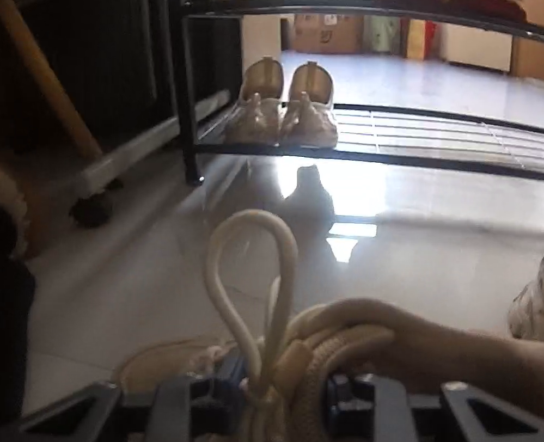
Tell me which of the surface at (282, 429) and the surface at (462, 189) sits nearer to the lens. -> the surface at (282, 429)
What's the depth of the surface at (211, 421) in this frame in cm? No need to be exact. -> 9 centimeters
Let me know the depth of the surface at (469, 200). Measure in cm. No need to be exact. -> 53 centimeters
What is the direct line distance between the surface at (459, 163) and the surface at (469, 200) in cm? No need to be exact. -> 6 centimeters
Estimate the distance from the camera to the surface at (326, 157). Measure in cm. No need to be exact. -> 53 centimeters
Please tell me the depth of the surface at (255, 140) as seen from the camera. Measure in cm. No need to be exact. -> 54 centimeters
